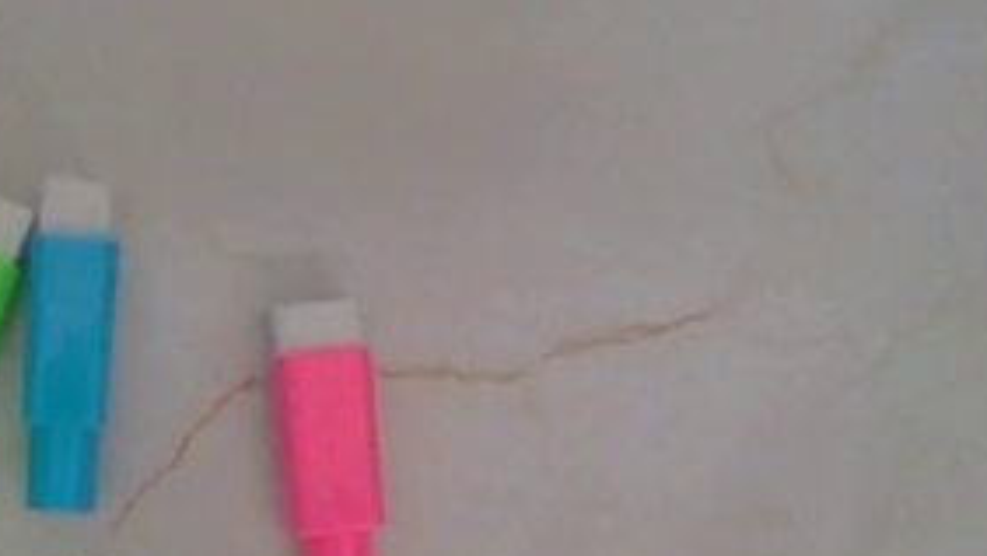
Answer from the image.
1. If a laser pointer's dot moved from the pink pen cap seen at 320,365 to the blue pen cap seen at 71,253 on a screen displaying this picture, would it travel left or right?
left
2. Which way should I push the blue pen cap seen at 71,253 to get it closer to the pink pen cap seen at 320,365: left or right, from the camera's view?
right
